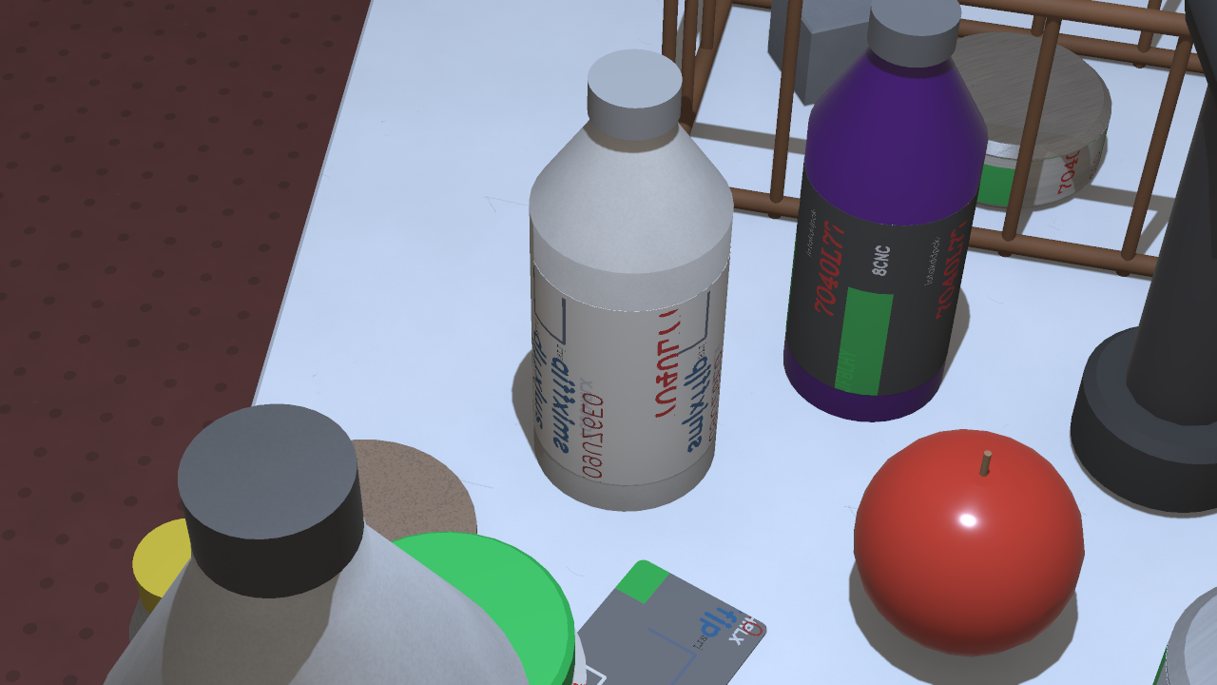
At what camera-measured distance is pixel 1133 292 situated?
2.679 feet

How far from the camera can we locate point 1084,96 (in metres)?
0.849

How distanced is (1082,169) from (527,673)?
407 mm

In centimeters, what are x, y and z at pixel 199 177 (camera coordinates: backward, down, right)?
(-200.4, -16.5, -41.0)

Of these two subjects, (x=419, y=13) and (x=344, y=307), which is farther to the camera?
(x=419, y=13)

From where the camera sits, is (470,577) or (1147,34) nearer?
(470,577)

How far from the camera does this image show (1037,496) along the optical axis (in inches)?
25.68

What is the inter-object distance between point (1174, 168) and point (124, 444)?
1.123 m

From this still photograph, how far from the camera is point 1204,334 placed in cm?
68.6

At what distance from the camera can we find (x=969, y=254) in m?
0.831

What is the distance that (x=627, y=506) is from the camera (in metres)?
0.731

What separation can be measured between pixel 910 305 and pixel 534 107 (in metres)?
0.242

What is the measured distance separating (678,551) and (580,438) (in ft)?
0.181

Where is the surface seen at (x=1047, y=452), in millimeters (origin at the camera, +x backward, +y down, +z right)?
(-755, 41, 166)

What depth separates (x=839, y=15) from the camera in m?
0.876

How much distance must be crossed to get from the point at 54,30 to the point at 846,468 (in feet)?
5.330

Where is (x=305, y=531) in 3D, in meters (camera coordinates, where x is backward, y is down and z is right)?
(-0.328, 0.031, -0.050)

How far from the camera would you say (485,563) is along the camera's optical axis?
57.1 cm

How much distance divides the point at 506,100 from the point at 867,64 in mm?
258

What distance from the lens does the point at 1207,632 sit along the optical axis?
1.846 ft

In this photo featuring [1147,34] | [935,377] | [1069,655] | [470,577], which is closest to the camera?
[470,577]

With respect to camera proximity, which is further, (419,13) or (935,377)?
(419,13)

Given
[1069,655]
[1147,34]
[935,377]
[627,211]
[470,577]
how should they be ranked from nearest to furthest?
[470,577], [627,211], [1069,655], [935,377], [1147,34]
